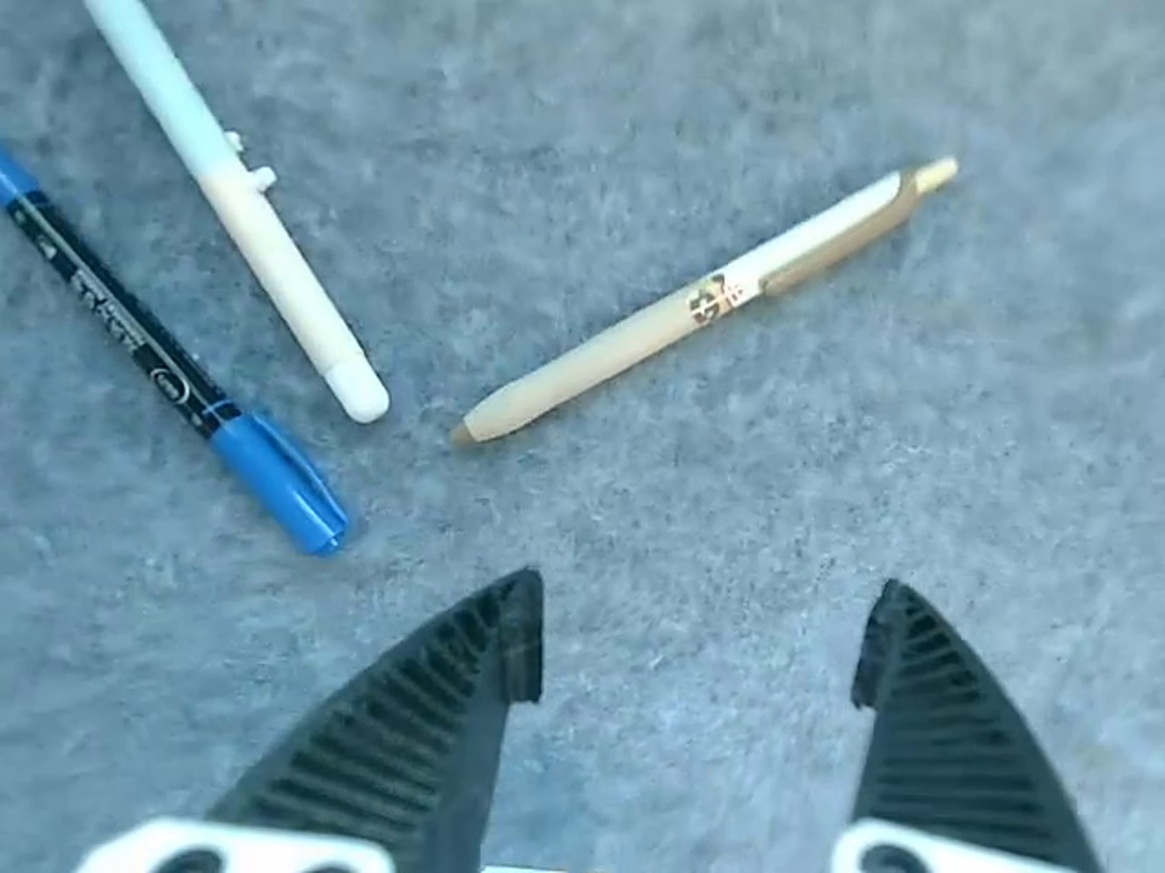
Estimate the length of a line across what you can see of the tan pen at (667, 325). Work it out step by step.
True span ≈ 14.5 cm
Edges: (456, 441), (956, 167)
Apparent span = √((956 − 456)² + (441 − 167)²) = 570 px
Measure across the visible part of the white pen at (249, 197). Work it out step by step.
True span ≈ 1.7 cm
Edges: (218, 217), (272, 183)
Apparent span = √((272 − 218)² + (217 − 183)²) = 64 px
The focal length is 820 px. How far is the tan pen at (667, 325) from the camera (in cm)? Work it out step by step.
Distance from the camera = focal length × true span ÷ apparent span = 820 × 14.5 ÷ 570 = 20.9 cm
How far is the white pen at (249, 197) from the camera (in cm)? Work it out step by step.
Distance from the camera = focal length × true span ÷ apparent span = 820 × 1.7 ÷ 64 = 21.8 cm
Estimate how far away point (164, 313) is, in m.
0.213
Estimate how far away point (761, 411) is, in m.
0.217
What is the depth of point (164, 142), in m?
0.210
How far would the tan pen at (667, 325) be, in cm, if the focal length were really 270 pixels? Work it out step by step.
Distance from the camera = focal length × true span ÷ apparent span = 270 × 14.5 ÷ 570 = 6.9 cm
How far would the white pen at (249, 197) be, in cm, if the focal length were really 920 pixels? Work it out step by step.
Distance from the camera = focal length × true span ÷ apparent span = 920 × 1.7 ÷ 64 = 24.4 cm
